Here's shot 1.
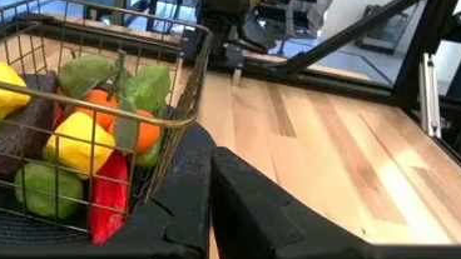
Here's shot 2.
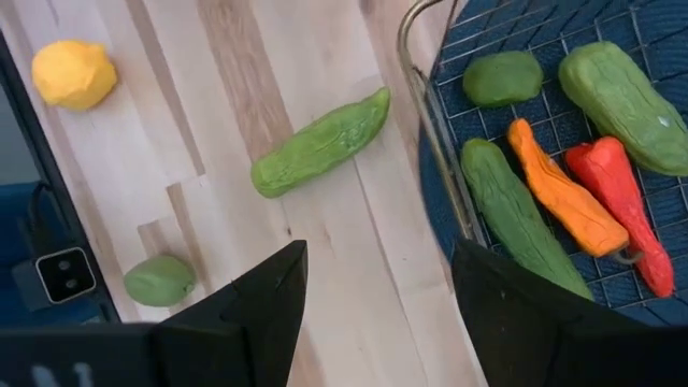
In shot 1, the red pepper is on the left.
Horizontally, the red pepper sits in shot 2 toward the right.
